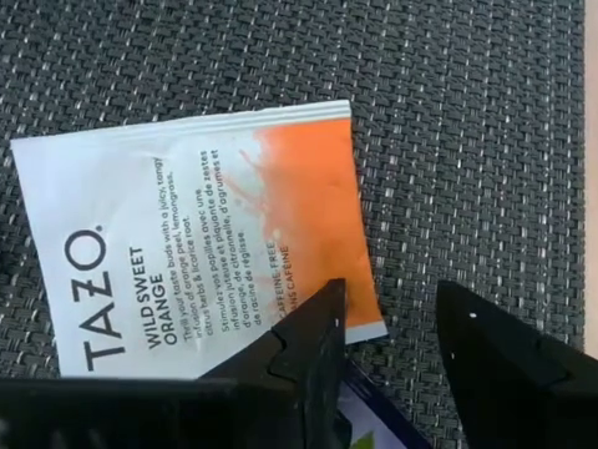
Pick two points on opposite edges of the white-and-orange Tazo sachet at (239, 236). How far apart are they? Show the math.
Actual span ≈ 8.5 cm
Edges: (41, 269), (362, 216)
Span in pixels = √((362 - 41)² + (269 - 216)²) = 325 px
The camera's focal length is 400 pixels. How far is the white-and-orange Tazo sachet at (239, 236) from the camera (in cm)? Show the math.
Distance from the camera = focal length × actual span / span in pixels = 400 × 8.5 / 325 = 10.5 cm
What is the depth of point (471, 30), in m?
0.134
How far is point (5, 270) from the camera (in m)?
0.101
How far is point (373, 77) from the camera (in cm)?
12.7
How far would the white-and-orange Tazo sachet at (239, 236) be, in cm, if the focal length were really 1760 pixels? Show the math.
Distance from the camera = focal length × actual span / span in pixels = 1760 × 8.5 / 325 = 46.0 cm
